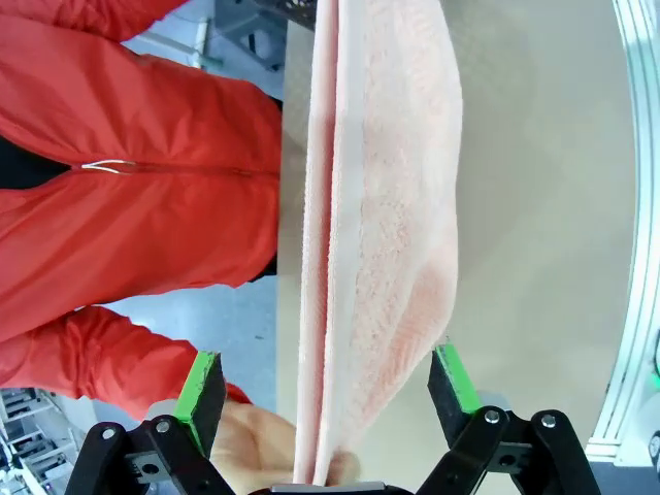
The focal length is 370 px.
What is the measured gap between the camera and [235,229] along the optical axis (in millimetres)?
593

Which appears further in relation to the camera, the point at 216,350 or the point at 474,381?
the point at 216,350

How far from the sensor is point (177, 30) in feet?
6.103

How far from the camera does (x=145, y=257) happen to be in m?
0.459

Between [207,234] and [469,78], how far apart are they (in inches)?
18.35

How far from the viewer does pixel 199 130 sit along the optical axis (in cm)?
48.3

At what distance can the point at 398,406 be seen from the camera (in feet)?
1.996

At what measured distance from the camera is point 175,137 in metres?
0.455

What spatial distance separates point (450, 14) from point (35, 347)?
77.6 centimetres

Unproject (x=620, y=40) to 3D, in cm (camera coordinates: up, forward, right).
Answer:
(33.0, 38.2, 45.1)

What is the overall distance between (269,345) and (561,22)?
1.758 metres

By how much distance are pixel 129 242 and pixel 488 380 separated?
0.559 m

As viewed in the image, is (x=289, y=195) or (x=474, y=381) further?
(x=289, y=195)

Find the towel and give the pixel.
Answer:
(382,206)

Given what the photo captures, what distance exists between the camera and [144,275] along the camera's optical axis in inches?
18.72

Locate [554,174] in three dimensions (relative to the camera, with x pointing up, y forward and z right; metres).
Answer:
(0.114, 0.467, 0.326)

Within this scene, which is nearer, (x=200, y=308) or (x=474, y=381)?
(x=474, y=381)

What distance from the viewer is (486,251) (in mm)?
524
